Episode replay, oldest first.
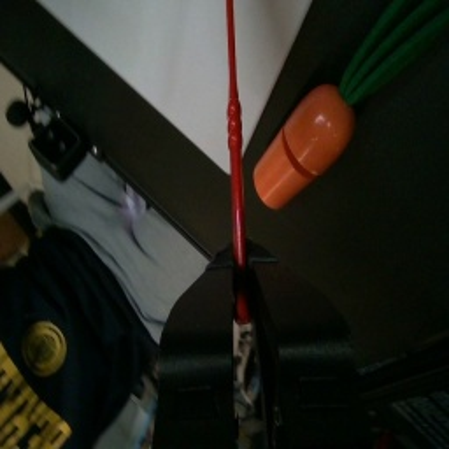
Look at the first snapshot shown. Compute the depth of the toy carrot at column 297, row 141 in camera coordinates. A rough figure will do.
It's roughly 18 cm from the lens.
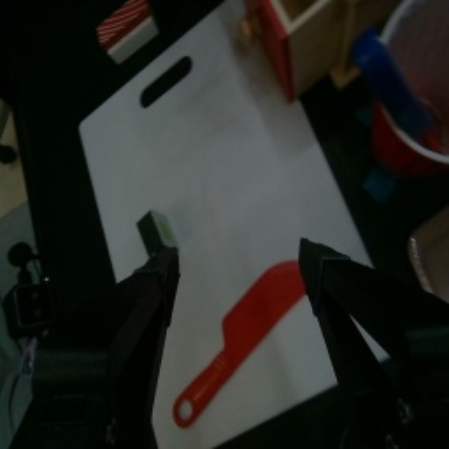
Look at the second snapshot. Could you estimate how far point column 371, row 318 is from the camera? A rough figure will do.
The camera is 9 cm from point column 371, row 318.
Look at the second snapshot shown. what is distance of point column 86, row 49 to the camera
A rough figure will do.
40 cm.
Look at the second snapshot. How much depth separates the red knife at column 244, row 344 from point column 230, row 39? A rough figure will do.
Looks like 5 cm.
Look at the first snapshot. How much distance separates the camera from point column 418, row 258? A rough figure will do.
The depth is 21 cm.
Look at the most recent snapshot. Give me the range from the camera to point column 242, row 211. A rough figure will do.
Roughly 30 cm from the viewpoint.
